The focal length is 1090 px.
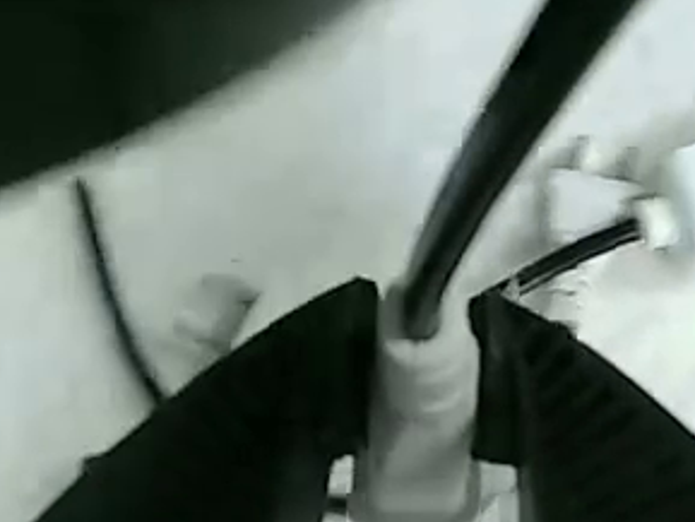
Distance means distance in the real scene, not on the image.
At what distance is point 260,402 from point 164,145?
183 millimetres

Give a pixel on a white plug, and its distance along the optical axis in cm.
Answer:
[410, 439], 12.6 cm

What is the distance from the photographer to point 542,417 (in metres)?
0.11

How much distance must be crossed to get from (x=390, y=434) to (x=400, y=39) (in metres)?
0.19

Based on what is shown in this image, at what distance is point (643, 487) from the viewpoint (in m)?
0.10

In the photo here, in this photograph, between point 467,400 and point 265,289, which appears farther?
point 265,289

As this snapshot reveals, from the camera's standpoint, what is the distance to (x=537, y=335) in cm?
12.7

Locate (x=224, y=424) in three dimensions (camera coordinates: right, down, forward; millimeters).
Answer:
(-12, 16, 111)

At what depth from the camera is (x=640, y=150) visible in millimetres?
269

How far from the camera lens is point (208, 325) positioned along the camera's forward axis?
0.862ft

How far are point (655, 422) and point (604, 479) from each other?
11 millimetres

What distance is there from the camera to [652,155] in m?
0.27

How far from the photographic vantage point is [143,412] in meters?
0.26

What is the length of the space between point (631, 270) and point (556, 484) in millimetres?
164

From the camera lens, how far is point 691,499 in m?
0.10

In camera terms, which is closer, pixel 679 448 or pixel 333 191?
pixel 679 448

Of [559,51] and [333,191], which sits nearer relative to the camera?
[559,51]

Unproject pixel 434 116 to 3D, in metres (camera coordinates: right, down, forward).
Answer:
(0.022, -0.038, 0.282)
